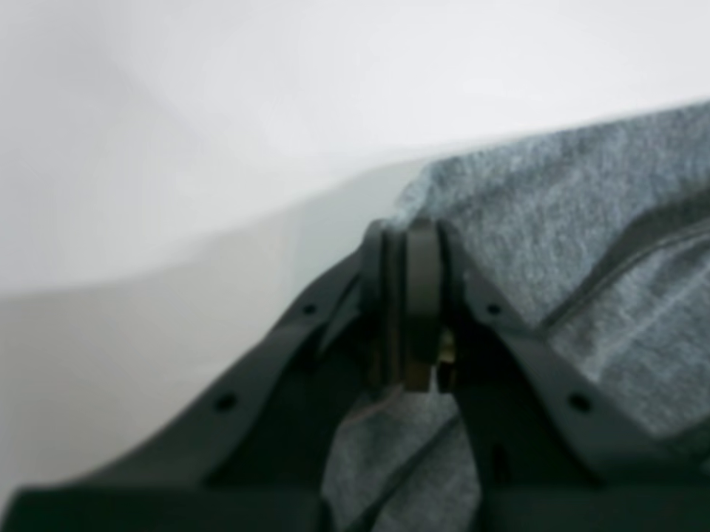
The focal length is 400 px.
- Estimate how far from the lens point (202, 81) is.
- 4.6 inches
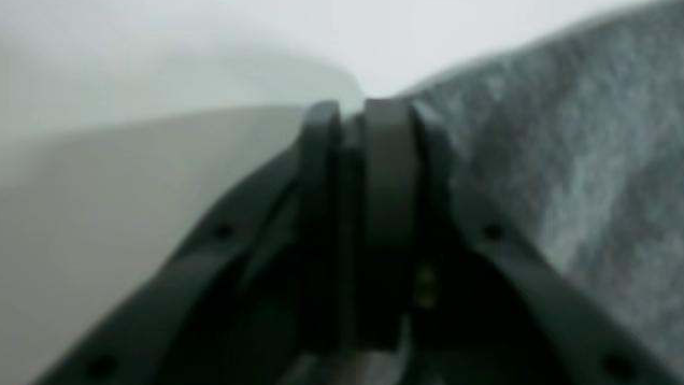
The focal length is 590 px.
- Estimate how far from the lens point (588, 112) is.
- 4.9 inches
